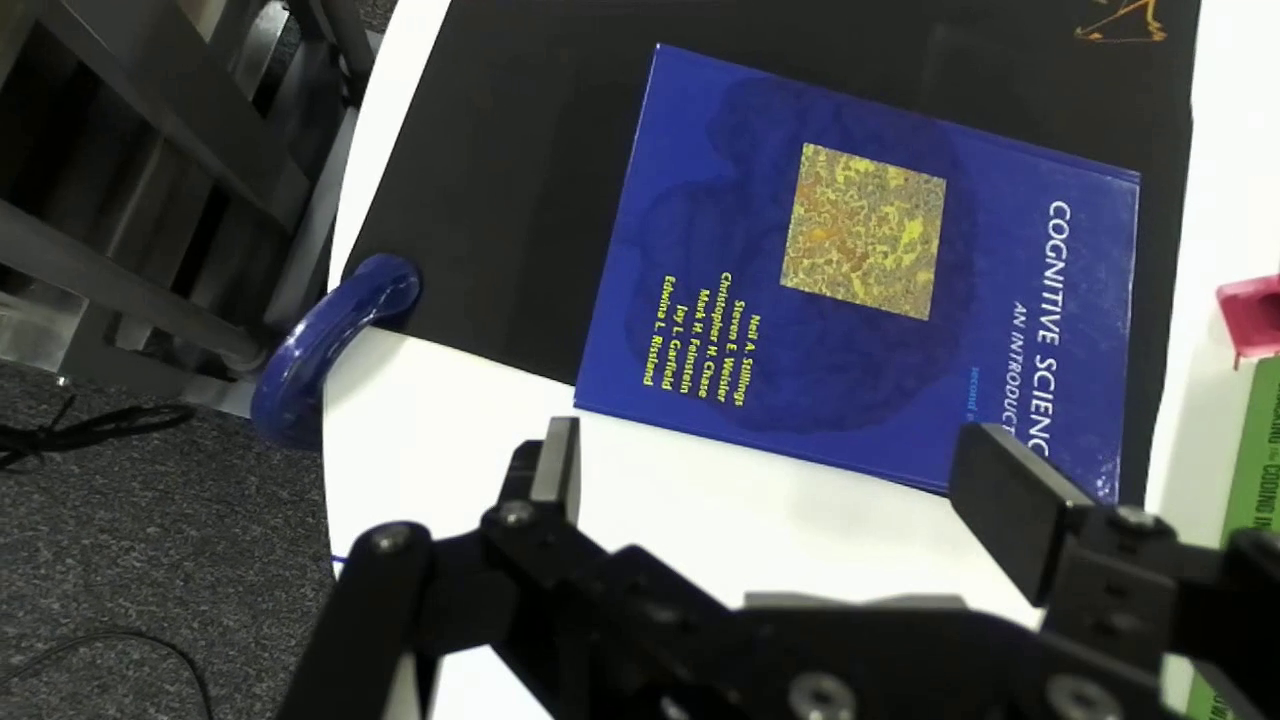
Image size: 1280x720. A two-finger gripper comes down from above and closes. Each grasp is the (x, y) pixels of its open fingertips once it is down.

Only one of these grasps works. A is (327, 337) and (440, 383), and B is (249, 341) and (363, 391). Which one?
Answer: B

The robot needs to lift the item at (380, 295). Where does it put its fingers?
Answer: [[292, 318], [368, 365]]

